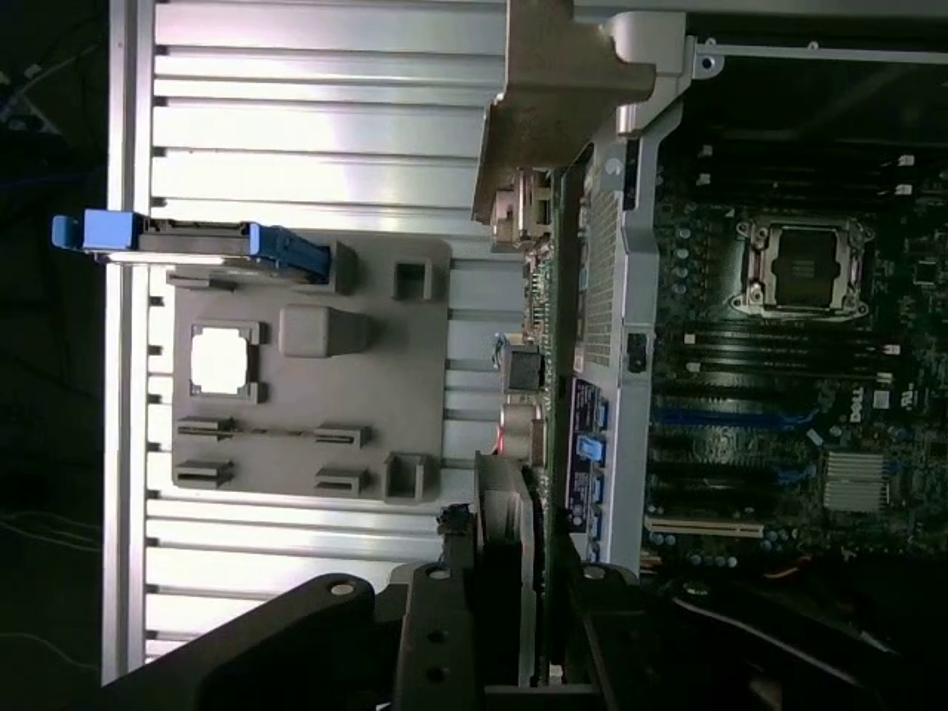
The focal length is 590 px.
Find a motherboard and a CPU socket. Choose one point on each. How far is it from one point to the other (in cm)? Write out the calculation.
Motherboard: at (797, 440), depth ~ 43.6 cm
CPU socket: at (802, 262), depth ~ 42.6 cm
Offset in the image plane ~ 13.2 cm
Depth offset = 43.6 - 42.6 = 1.0 cm
Straight-line distance = sqrt(offset in the image plane**2 + depth offset**2) = sqrt(13.2**2 + 1.0**2) = 13.2 cm
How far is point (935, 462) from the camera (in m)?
0.433
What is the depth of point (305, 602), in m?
0.096
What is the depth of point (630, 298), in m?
0.288
